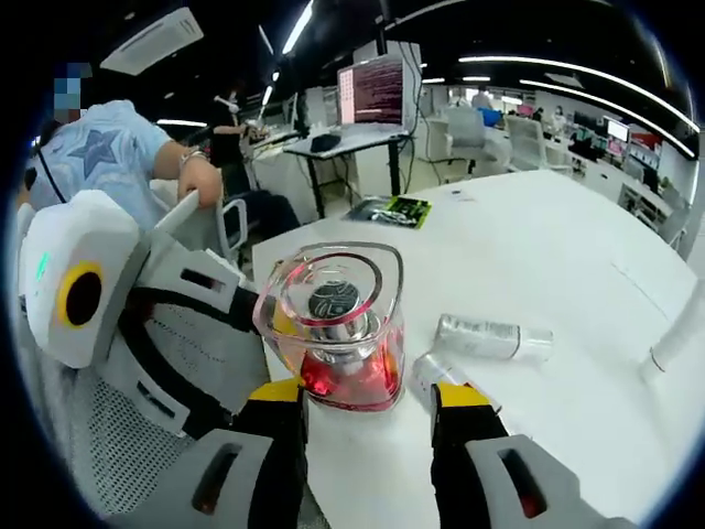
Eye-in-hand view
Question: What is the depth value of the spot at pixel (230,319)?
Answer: Roughly 105 millimeters.

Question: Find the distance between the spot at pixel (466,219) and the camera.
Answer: Roughly 399 millimeters.

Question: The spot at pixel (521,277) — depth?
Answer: Roughly 272 millimeters.

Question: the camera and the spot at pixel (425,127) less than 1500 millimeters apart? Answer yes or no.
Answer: No.

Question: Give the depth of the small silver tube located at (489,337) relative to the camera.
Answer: Roughly 181 millimeters.

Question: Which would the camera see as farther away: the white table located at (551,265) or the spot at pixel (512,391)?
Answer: The white table located at (551,265).

